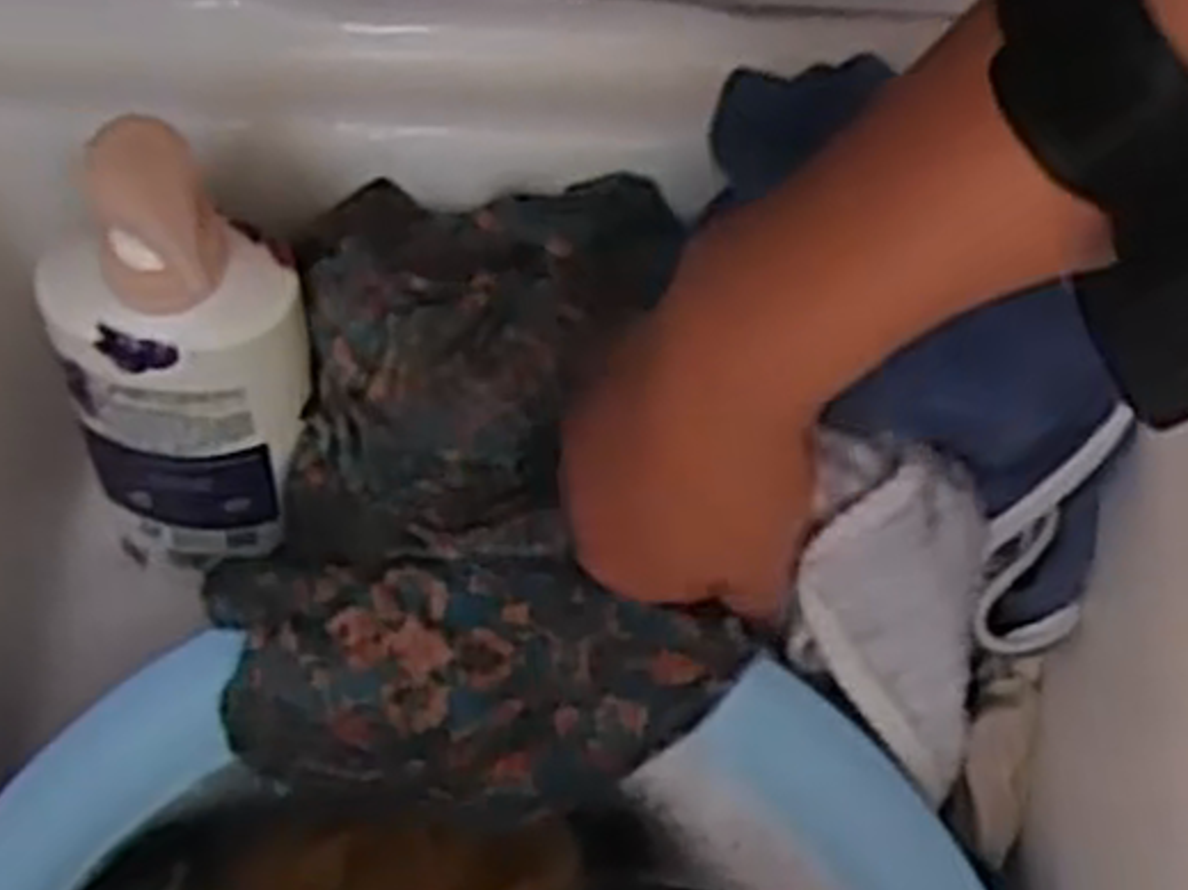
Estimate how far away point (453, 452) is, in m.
0.513
